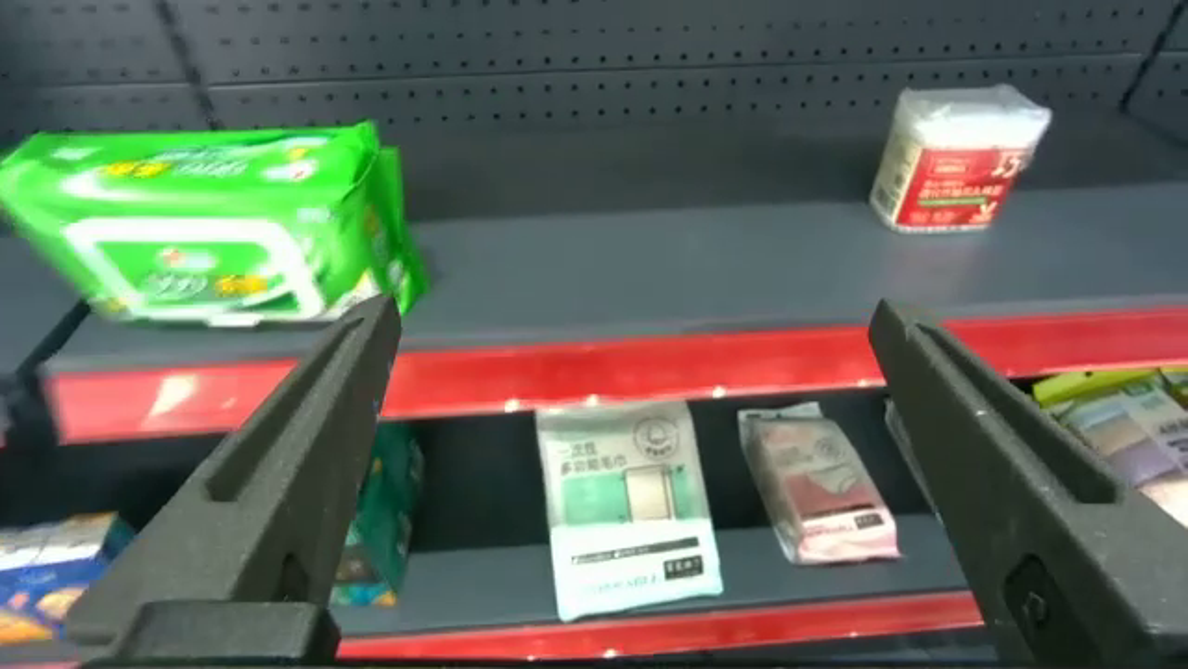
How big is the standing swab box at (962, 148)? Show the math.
True span ≈ 9.8 cm
Edge pixels: (939, 231), (980, 88)
Apparent span = √((980 − 939)² + (231 − 88)²) = 149 px
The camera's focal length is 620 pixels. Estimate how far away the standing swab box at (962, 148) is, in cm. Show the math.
Distance from the camera = focal length × true span / apparent span = 620 × 9.8 / 149 = 40.8 cm
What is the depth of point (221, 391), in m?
0.384
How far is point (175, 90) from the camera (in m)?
0.576
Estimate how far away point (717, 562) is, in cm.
67.6
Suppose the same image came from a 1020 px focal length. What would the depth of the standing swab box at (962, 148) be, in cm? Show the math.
Distance from the camera = focal length × true span / apparent span = 1020 × 9.8 / 149 = 67.1 cm
